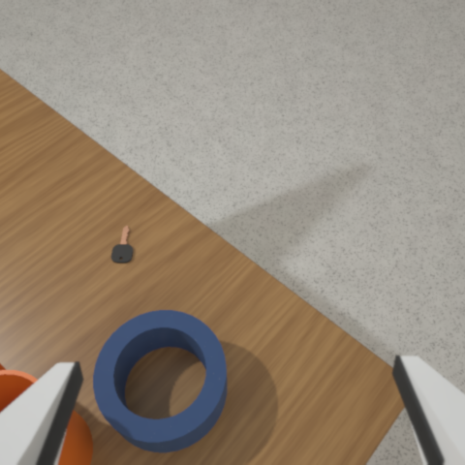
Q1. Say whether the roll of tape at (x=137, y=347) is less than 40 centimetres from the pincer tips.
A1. yes

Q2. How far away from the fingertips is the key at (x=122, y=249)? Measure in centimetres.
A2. I estimate 41.0 centimetres.

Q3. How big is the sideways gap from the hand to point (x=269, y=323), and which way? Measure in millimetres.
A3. Something like 35 millimetres right.

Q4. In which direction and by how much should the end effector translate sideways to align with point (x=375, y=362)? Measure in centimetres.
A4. About 13.2 centimetres right, I think.

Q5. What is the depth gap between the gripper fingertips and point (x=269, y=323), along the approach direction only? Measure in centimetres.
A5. 27.4 centimetres forward.

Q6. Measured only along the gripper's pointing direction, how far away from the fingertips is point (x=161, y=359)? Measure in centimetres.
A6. Around 24.2 centimetres to go.

